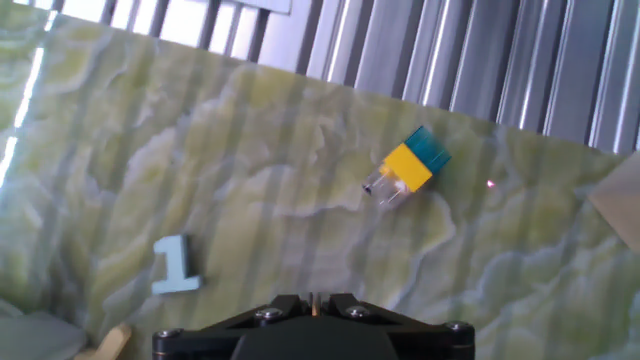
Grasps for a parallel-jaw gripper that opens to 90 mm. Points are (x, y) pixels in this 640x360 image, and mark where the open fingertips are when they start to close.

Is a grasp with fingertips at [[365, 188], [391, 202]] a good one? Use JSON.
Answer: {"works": false, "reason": "too_narrow"}

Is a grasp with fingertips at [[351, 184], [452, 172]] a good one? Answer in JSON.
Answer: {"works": true}

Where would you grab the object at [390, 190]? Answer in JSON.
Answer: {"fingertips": [[376, 145], [423, 197]]}

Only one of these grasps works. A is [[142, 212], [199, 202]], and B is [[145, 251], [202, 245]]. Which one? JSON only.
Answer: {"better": "B", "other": "misses"}

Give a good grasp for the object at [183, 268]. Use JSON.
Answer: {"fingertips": [[163, 223], [194, 304]]}

